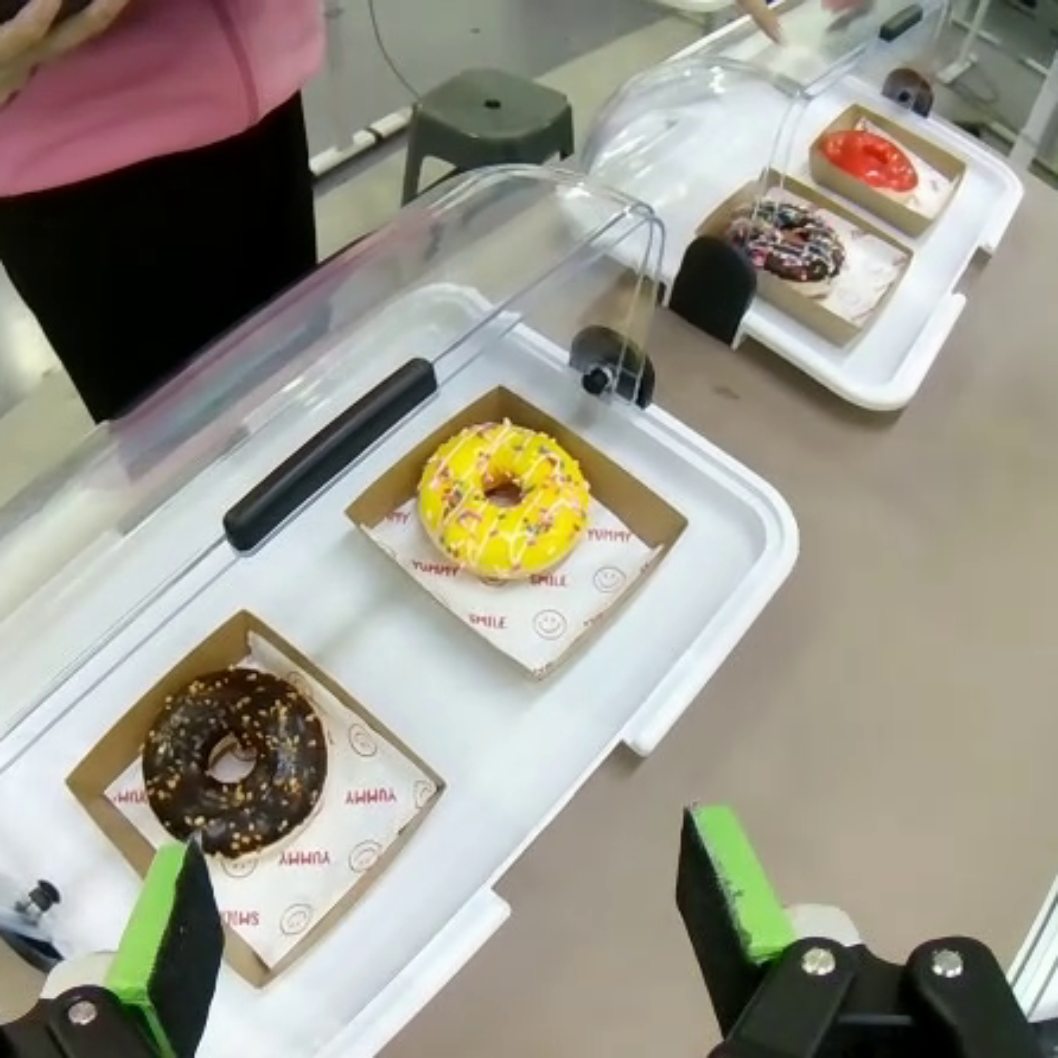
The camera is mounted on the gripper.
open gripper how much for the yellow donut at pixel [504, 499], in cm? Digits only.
9.1

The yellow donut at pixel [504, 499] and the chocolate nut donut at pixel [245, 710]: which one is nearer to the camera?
chocolate nut donut

